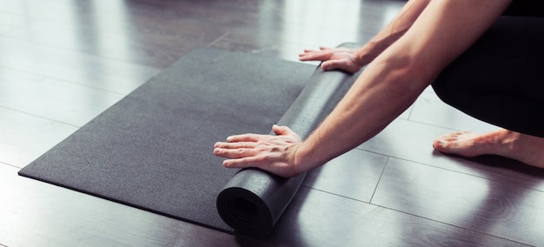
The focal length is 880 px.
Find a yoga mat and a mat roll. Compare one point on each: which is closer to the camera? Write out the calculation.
Yoga mat: at (186, 136), depth ≈ 228.7 cm
Mat roll: at (270, 190), depth ≈ 189.9 cm
Depths: 189.9 < 228.7
Answer: mat roll
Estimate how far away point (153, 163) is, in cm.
215.7
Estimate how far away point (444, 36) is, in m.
1.752
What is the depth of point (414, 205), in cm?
206.2
